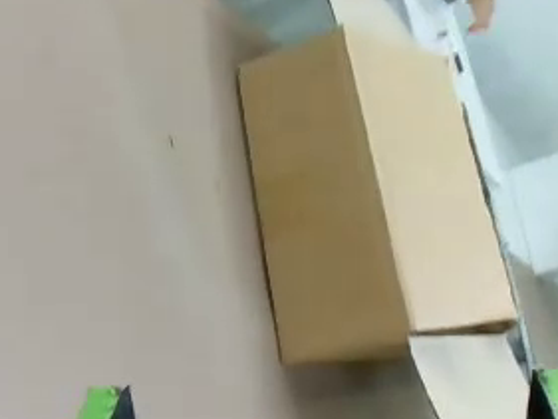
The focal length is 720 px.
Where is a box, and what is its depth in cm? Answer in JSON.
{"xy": [378, 227], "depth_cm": 50.0}
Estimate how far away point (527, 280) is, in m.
2.10
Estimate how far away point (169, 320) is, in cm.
42.0
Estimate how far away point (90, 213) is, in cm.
38.7
